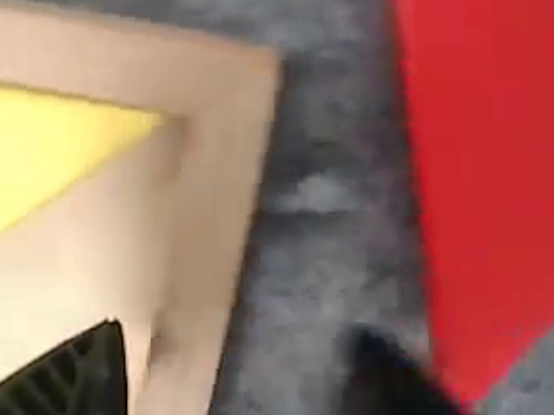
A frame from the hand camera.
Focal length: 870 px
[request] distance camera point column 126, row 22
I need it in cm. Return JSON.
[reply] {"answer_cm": 11.6}
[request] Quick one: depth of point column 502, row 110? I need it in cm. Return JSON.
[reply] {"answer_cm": 11.7}
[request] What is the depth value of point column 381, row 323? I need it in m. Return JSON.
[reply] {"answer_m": 0.135}
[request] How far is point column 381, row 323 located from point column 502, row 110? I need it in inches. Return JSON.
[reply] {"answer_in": 1.5}
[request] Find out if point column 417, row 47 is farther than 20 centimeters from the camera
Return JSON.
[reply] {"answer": false}
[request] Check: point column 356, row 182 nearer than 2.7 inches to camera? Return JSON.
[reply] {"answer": false}
